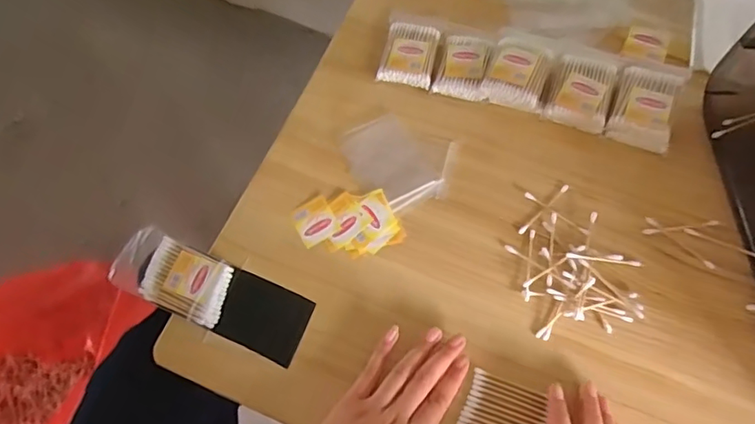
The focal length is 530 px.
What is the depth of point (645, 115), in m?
0.52
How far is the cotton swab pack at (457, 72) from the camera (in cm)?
57.5
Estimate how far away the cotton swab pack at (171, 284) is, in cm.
49.9
